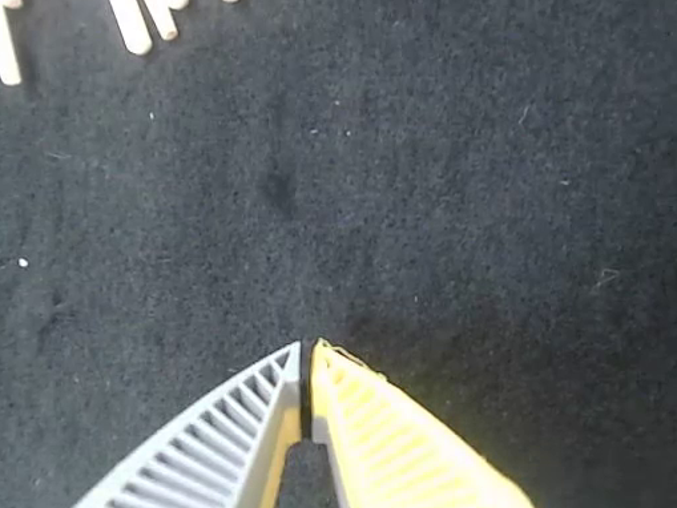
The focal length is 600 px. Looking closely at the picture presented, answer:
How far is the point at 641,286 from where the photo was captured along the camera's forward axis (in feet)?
0.467

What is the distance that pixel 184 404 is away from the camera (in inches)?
6.01

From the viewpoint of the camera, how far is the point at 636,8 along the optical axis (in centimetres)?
14.7

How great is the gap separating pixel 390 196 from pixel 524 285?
39 millimetres

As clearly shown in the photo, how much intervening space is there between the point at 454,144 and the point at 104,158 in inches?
3.61

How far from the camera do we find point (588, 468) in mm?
141

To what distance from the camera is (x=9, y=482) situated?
6.23 inches

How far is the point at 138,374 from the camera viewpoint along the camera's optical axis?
15.6 centimetres

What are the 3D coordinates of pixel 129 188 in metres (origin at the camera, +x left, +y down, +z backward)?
(0.055, -0.017, -0.160)

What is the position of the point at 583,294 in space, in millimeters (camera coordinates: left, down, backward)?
(-58, 10, -144)

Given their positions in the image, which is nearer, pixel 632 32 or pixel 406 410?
pixel 406 410

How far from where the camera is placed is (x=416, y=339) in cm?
14.8

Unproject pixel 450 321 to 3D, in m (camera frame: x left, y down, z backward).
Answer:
(-0.027, 0.016, -0.147)

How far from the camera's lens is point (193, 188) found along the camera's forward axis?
0.516ft

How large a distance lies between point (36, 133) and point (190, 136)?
4.4 cm

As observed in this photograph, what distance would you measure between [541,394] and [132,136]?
0.403ft

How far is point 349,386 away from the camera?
11.7cm

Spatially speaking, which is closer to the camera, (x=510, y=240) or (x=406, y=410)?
(x=406, y=410)

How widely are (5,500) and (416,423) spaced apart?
0.121 m

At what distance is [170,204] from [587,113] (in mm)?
105

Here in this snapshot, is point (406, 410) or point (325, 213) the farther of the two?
point (325, 213)
